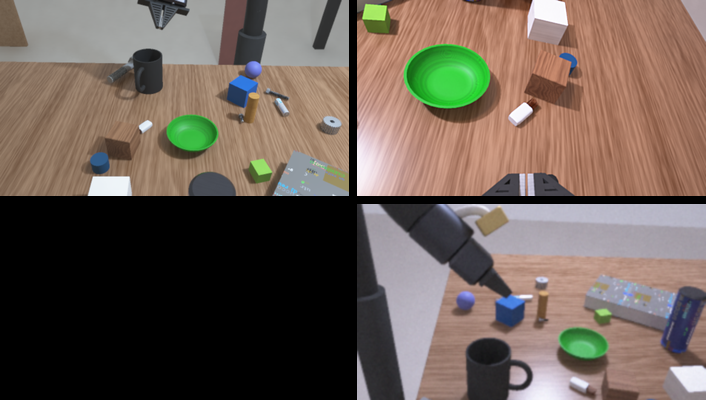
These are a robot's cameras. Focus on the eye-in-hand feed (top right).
please estimate depth for the plug at column 523, row 112
Approximately 288 mm
Tell me the distance from the camera to the cube at column 548, row 77.
Approximately 284 mm
Distance from the plug at column 523, row 112 to the bowl at column 446, row 75?
Approximately 113 mm
